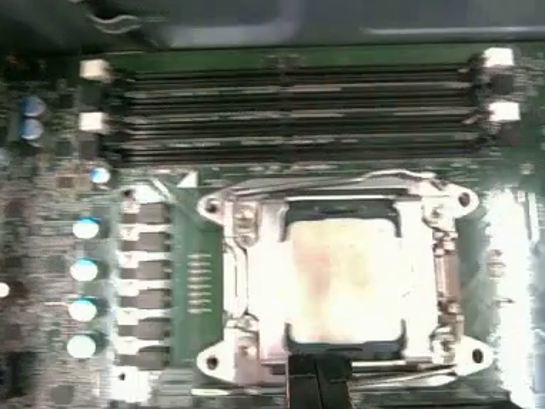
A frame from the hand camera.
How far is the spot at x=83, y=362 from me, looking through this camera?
roughly 20.8 cm
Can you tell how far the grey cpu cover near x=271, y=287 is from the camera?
roughly 20.3 cm
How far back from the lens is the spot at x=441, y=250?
roughly 20.4 cm
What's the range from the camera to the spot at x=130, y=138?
roughly 21.4 cm
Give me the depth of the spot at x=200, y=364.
roughly 20.6 cm
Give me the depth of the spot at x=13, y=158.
roughly 21.7 cm
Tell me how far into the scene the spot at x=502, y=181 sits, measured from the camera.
roughly 21.2 cm
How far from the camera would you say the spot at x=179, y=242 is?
roughly 21.2 cm
